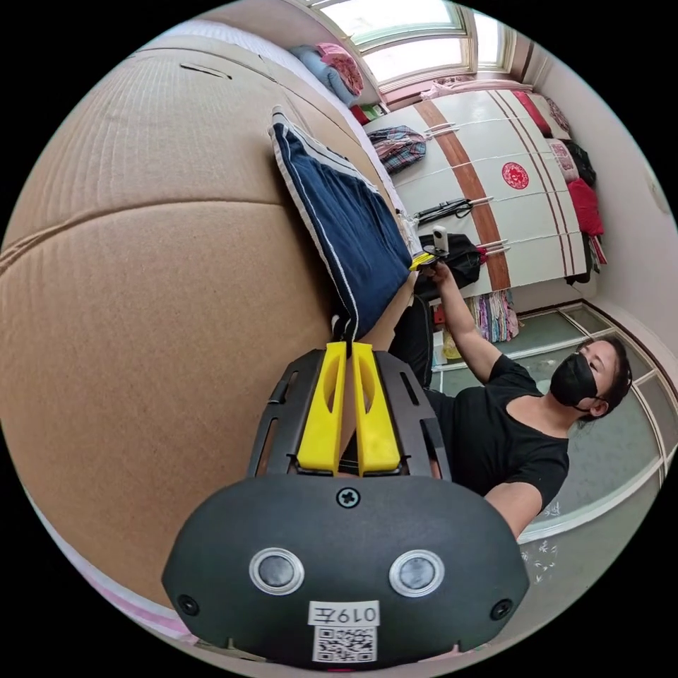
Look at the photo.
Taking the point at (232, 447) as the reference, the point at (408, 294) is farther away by 0.58m.
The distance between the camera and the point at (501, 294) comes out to 1.96m.
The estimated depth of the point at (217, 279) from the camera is 0.12m.
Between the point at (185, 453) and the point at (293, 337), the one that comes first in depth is the point at (185, 453).
